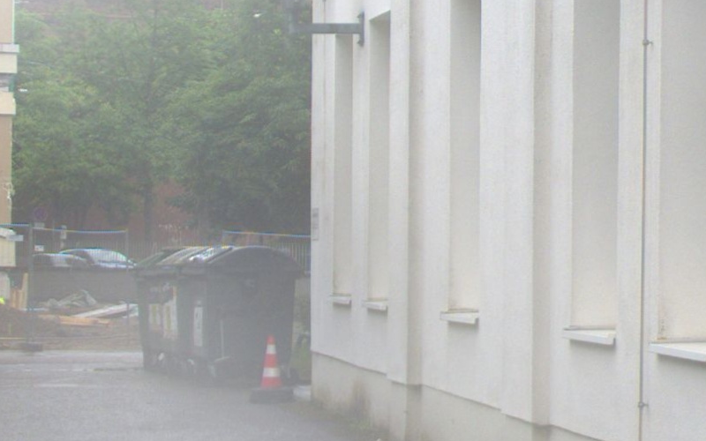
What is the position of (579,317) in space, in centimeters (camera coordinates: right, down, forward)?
(128, 55, 1705)

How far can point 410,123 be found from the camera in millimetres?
24317

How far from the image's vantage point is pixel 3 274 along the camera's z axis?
230 ft

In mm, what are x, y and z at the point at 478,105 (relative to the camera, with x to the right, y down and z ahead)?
(854, -776, 20548)

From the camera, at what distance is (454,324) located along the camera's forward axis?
2136 centimetres

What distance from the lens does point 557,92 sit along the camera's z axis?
17.2m

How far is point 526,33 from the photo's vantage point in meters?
18.6

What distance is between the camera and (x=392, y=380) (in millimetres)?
24290

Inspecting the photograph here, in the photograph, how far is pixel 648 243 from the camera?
15.3 meters

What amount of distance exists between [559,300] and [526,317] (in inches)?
55.5

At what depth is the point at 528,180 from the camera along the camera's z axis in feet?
60.4

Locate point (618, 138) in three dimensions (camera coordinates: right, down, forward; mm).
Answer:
(1458, -454, 16634)

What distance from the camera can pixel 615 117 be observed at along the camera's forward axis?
54.5ft

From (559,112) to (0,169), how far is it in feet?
178
